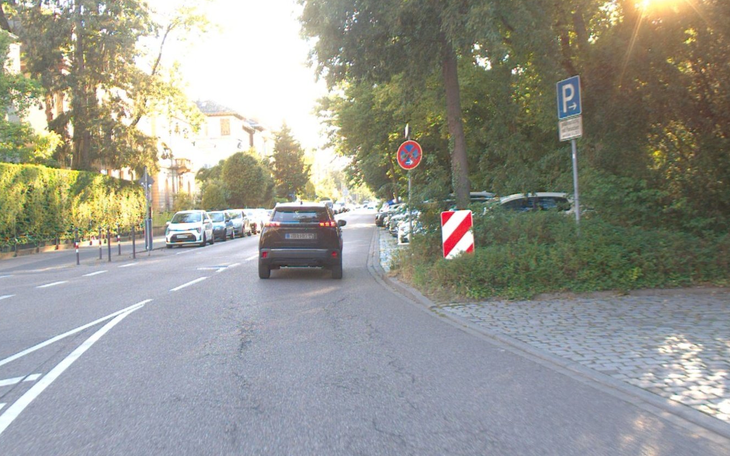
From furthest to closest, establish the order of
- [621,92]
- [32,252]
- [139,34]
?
[139,34] > [32,252] > [621,92]

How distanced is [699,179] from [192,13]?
4131cm

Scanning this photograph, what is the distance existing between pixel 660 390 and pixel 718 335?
9.32 ft

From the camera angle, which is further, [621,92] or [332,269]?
[332,269]

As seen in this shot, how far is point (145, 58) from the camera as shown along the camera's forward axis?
51124mm

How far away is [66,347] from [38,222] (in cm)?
2654

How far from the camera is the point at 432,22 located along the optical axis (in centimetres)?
1446

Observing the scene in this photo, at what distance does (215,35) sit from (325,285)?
3860 centimetres

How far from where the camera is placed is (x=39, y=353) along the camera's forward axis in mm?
9253

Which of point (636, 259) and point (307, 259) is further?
point (307, 259)

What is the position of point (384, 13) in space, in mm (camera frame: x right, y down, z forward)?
(328, -3382, 14570)

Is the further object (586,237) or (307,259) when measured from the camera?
(307,259)

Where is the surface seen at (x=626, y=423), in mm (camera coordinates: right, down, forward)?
(1892, 1343, 6496)

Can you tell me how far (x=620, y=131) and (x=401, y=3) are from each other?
5090 mm

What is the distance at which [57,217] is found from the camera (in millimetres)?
36203

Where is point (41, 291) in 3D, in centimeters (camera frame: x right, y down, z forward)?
(-662, 123, 1788)

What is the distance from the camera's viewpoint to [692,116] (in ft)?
53.1

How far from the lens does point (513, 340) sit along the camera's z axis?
1022 cm

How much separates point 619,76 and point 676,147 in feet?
5.69

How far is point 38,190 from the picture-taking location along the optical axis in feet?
113

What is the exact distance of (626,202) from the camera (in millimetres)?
15039

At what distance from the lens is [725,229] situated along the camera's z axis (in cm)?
1485

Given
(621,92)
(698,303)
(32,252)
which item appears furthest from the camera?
(32,252)
